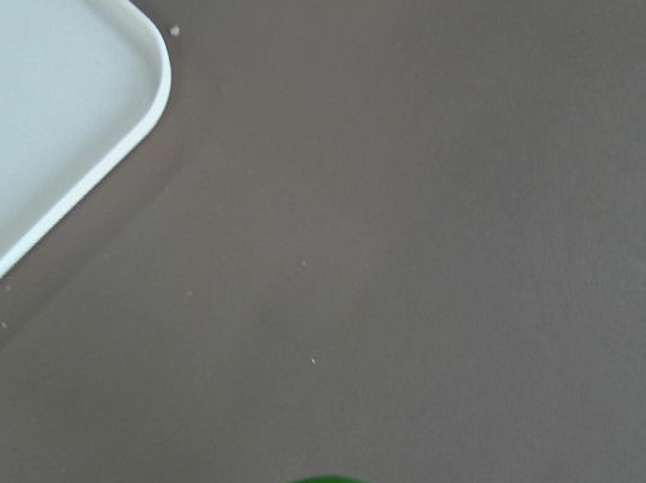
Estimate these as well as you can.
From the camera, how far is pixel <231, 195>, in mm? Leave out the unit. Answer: 238
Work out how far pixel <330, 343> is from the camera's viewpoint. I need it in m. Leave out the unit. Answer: 0.223
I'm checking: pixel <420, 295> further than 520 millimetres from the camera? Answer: Nope
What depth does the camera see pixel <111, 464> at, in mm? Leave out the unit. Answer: 221
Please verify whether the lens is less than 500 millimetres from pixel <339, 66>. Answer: Yep
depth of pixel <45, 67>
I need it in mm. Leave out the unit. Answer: 256
